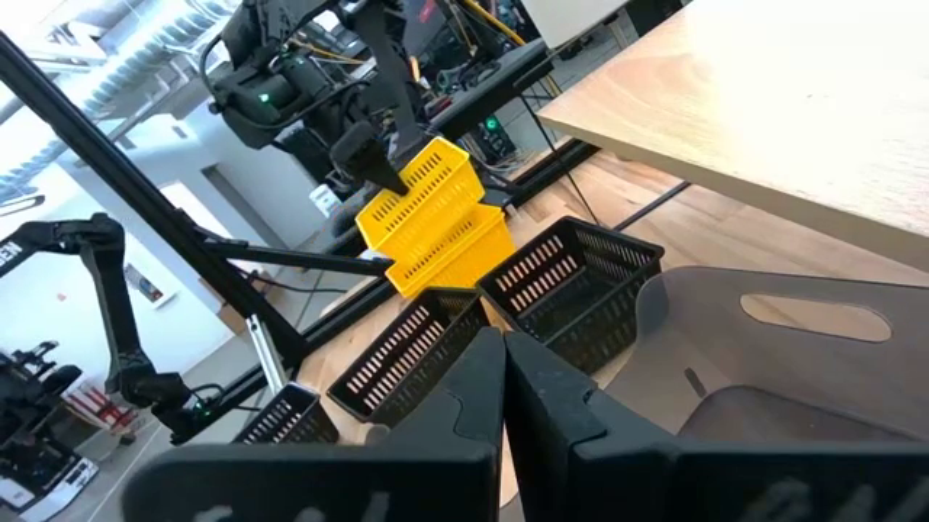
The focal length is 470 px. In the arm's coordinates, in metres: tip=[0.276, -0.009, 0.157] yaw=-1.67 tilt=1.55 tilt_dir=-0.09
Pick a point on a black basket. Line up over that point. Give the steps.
Black basket: pixel (562, 289)
Spot straight below the gripper: (559, 414)
Error right in the image ~ -0.003 m
Error up in the image ~ 0.326 m
Image right, in the arm's axes = (cos(yaw), sin(yaw)) = (cos(-1.67), sin(-1.67)) = (-0.099, -0.995)
Image up, in the arm's axes = (-sin(yaw), cos(yaw)) = (0.995, -0.099)
Move = error right * image right + error up * image up = -0.003 * (-0.099, -0.995) + 0.326 * (0.995, -0.099) = (0.325, -0.029) m
Target = tip + move = (0.276, -0.009) + (0.325, -0.029) = (0.601, -0.038) m
Distance to move = sqrt(0.325**2 + (-0.029)**2) = 0.326 m
Lined up already (within 0.02 m)? 0.326 >= 0.02, so no
